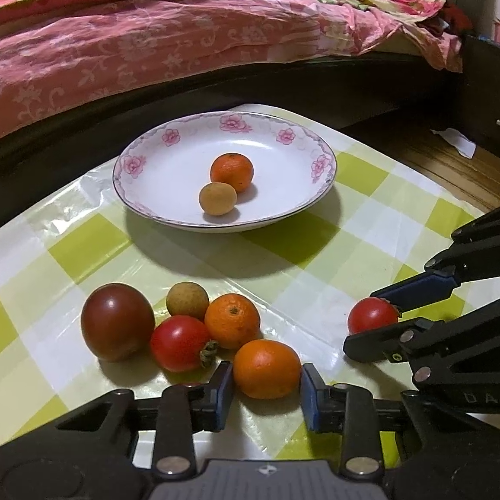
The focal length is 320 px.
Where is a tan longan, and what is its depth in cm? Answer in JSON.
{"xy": [218, 199], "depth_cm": 22.0}
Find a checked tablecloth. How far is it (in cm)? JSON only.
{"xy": [27, 263], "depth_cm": 20.3}
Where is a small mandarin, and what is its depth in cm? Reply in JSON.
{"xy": [232, 172], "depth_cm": 23.3}
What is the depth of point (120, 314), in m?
0.15
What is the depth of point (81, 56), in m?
0.20
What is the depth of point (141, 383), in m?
0.16
